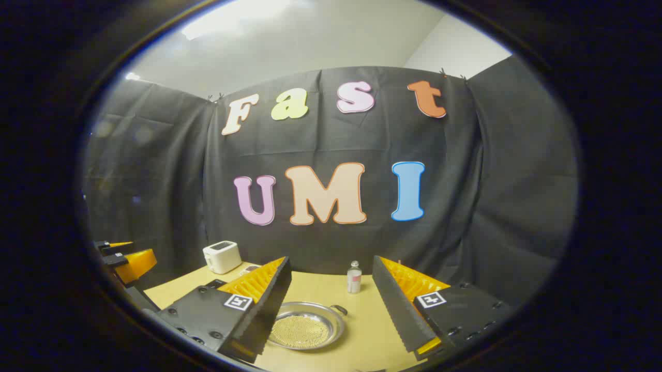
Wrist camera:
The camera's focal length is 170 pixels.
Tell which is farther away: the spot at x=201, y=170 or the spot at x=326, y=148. spot at x=201, y=170
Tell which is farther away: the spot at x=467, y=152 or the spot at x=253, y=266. spot at x=253, y=266
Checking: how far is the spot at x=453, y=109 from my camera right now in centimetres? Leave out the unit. 64.3
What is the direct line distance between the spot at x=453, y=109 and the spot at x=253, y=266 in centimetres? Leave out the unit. 157.5
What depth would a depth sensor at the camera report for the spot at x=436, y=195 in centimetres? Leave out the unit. 69.5
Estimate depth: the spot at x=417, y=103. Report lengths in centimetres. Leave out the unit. 67.6
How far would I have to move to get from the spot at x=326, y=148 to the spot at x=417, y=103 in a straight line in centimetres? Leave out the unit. 57.0
